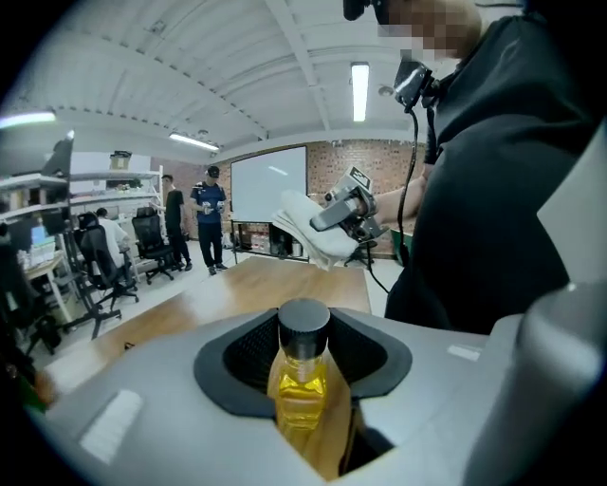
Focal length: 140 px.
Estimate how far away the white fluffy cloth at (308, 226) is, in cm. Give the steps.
True span ≈ 14.2 cm
Edges: (282, 201), (342, 258)
Span in pixels = √((342 − 282)² + (258 − 201)²) = 83 px
Distance = focal length × true span / span in pixels = 140 × 14.2 / 83 = 24.0 cm
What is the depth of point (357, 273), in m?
0.585
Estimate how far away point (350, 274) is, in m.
0.576
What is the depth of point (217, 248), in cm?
207.8
